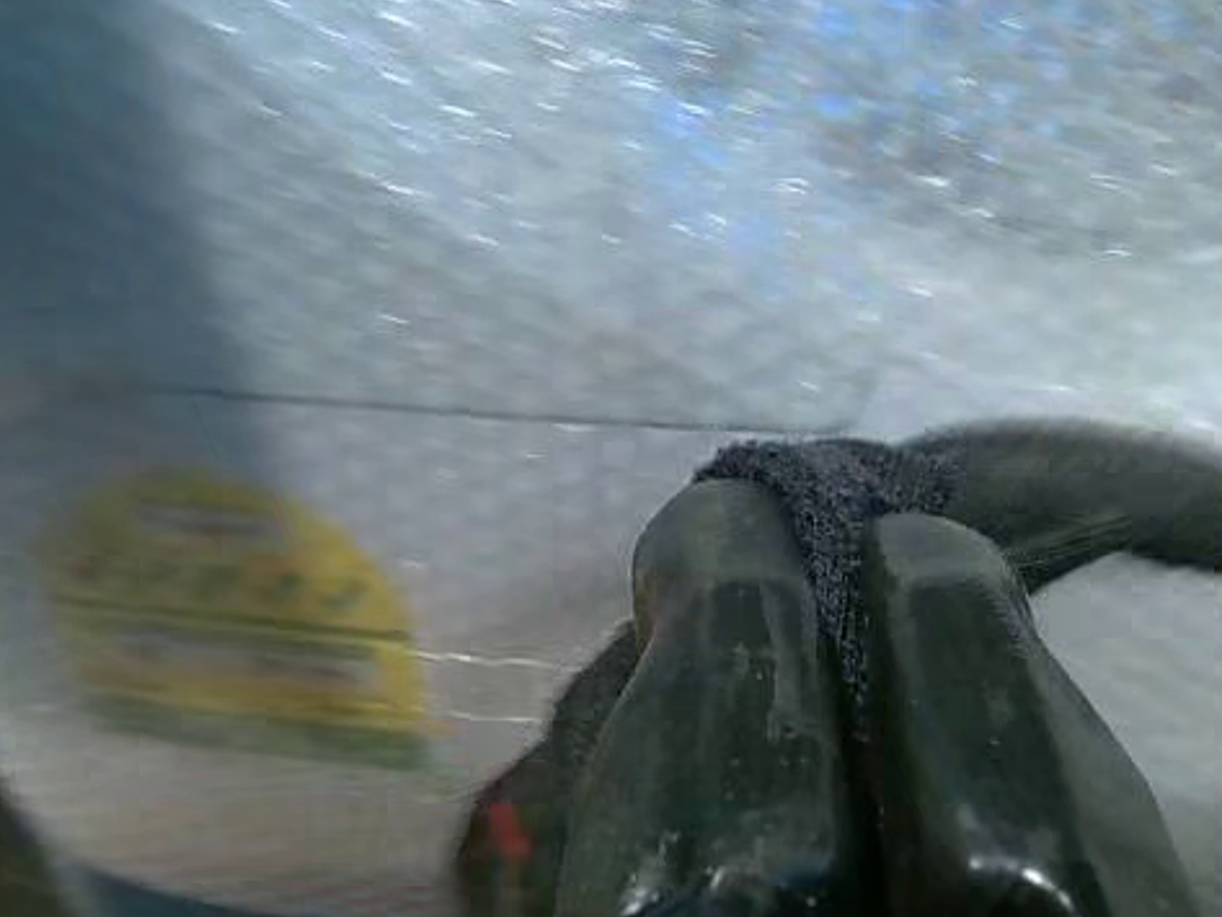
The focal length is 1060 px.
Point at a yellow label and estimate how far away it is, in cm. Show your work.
Location: (228, 600)
Opposite edges: (49, 590), (413, 633)
Size in pixels = √((413 − 49)² + (633 − 590)²) = 367 px
Real size ≈ 7.6 cm
Depth = focal length × real size / size in pixels = 1060 × 7.6 / 367 = 22.0 cm
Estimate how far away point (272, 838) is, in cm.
25.4
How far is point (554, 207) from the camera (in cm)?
18.4
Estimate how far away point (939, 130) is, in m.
0.183
